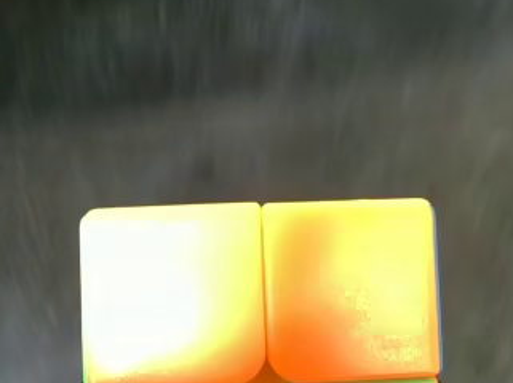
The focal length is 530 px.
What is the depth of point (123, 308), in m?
0.081
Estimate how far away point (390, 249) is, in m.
0.083
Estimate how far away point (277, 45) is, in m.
0.269
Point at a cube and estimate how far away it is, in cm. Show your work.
Position in the image: (352, 299)
Endpoints: (348, 202), (355, 380)
Span in the image = √((355 - 348)² + (380 - 202)²) = 178 px
Actual span ≈ 2.8 cm
Distance from the camera = focal length · actual span / span in the image = 530 · 2.8 / 178 = 8.3 cm
